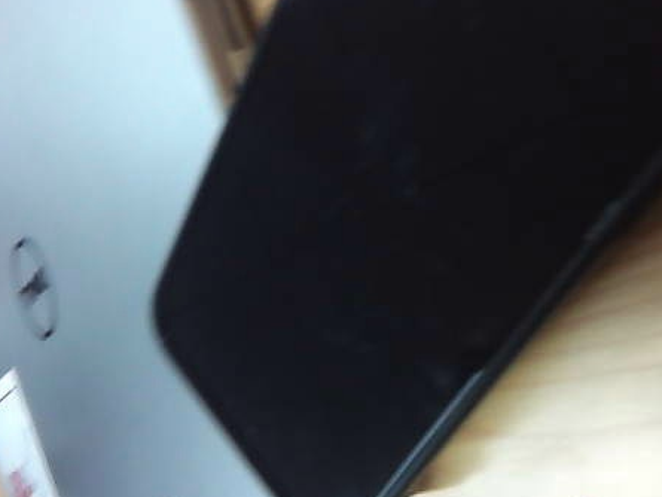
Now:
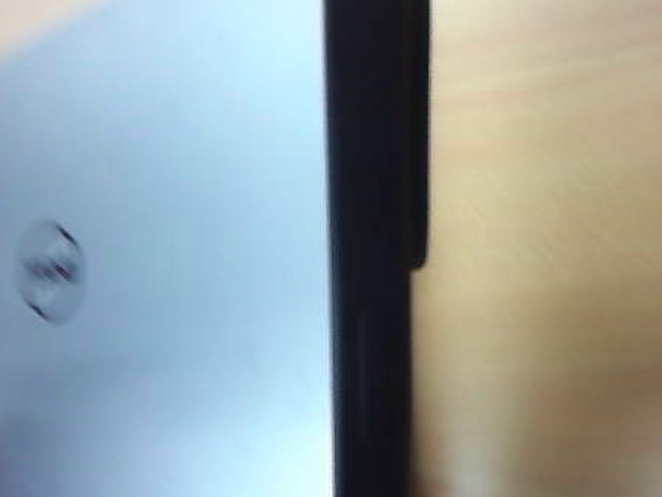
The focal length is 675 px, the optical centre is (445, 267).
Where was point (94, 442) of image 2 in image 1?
[117, 451]
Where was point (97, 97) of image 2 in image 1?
[0, 90]
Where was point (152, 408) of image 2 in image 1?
[141, 402]
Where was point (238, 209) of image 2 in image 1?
[125, 151]
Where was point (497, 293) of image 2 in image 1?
hidden
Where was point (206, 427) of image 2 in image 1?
[184, 409]
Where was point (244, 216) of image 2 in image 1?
[131, 157]
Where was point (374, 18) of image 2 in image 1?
moved
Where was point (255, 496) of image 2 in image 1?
[245, 473]
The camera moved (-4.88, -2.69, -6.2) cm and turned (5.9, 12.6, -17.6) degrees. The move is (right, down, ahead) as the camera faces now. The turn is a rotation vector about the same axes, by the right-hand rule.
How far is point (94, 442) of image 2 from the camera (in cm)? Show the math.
In image 1: (117, 451)
Lens distortion: small
With the camera's turn undone = (117, 451) rotated by (-5.9, -12.6, 17.6) degrees = (-167, 408)
Shift in x = -167 − 94 = -261 px
Pixels from centre = -167 − 445 = -612 px
Depth = (focal length × move right − pixels from centre × move ahead) / shift = (675 × (-4.88) − (-612) × (-6.2)) / (-261) = (-3294 − 3794.4) / (-261) = -7088.4 / (-261) = 27.2 cm
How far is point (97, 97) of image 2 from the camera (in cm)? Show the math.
In image 1: (0, 90)
Lens distortion: small
With the camera's turn undone = (0, 90) rotated by (-5.9, -12.6, 17.6) degrees = (-147, -31)
Shift in x = -147 − 97 = -244 px
Pixels from centre = -147 − 445 = -592 px
Depth = (focal length × move right − pixels from centre × move ahead) / shift = (675 × (-4.88) − (-592) × (-6.2)) / (-244) = (-3294 − 3670.4) / (-244) = -6964.4 / (-244) = 28.5 cm
